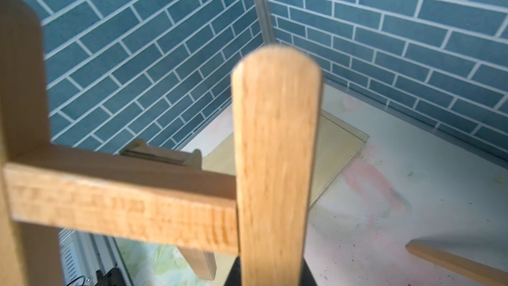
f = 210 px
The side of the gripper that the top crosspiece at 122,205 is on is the left.
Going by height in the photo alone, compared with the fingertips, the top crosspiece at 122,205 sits higher.
